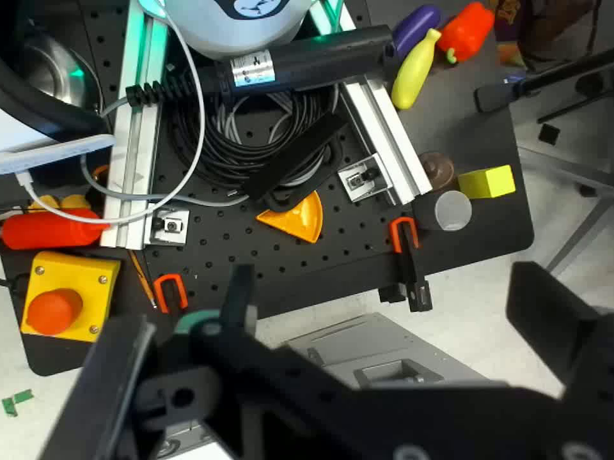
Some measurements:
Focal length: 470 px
Question: the depth at the spot at pixel 380,310, in inches? Format: JSON
Answer: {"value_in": 53.2}

Question: Please compute the straight-line distance between the spot at pixel 80,213 and the spot at pixel 73,421. Answer in inches. Format: JSON
Answer: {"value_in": 16.5}

Question: From this vantage point, how far off is the spot at pixel 522,27, in inches? Format: JSON
Answer: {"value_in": 51.1}

Question: Tell me how far into the scene the spot at pixel 80,213 sits, measured from the camera. Answer in inches. Format: JSON
Answer: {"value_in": 18.1}

